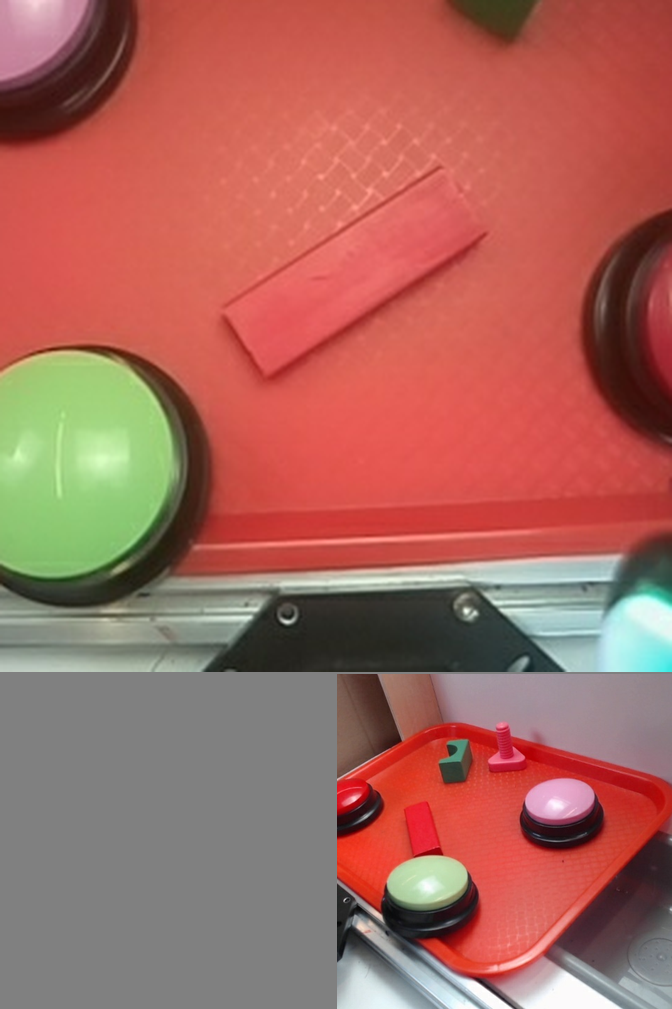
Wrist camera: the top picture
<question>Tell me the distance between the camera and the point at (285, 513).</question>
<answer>12 inches</answer>
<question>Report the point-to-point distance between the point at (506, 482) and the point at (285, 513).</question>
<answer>3 inches</answer>
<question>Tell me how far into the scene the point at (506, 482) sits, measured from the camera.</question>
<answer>12 inches</answer>
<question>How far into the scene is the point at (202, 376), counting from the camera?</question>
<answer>12 inches</answer>
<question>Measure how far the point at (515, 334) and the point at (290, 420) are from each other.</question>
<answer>4 inches</answer>
